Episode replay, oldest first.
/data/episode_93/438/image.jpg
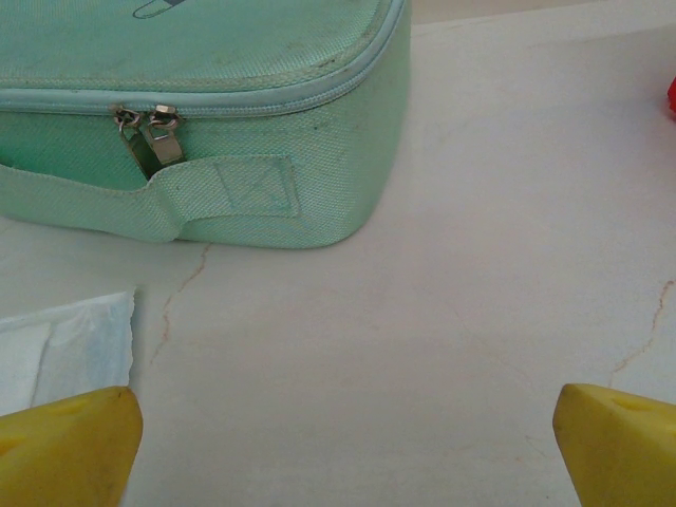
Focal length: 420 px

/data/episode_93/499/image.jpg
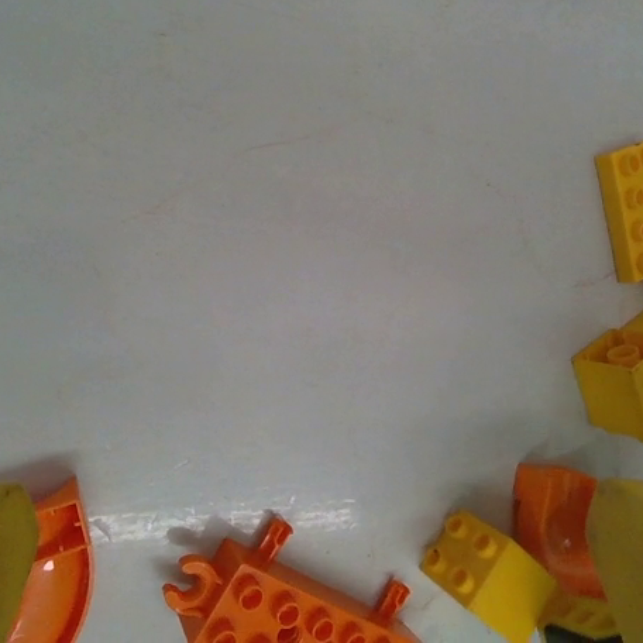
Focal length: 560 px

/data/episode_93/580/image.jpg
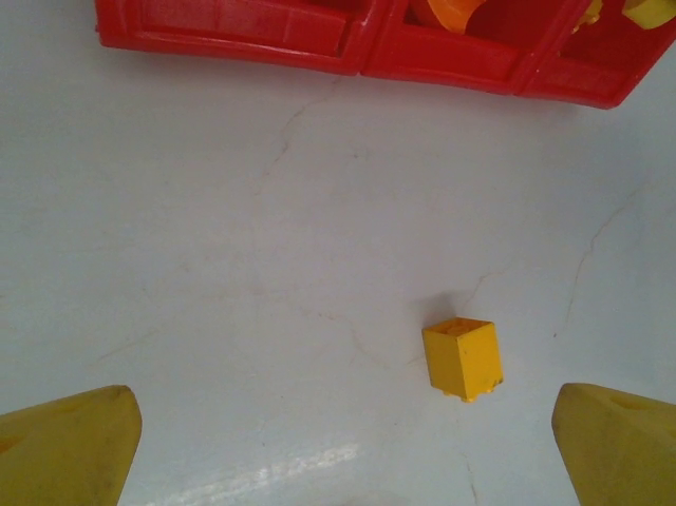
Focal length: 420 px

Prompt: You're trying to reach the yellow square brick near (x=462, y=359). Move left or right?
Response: That's right.

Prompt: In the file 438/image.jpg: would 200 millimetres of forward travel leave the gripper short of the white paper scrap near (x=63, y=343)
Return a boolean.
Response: False

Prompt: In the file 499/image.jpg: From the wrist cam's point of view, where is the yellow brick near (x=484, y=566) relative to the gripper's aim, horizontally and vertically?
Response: 68 millimetres to the right and 111 millimetres down should do it.

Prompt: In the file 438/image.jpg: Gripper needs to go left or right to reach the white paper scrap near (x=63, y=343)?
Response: Looks like left.

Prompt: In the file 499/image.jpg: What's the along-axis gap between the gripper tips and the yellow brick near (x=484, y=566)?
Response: Looks like 78 millimetres.

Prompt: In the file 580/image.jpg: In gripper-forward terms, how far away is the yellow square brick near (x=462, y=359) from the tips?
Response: About 121 millimetres, forward only.

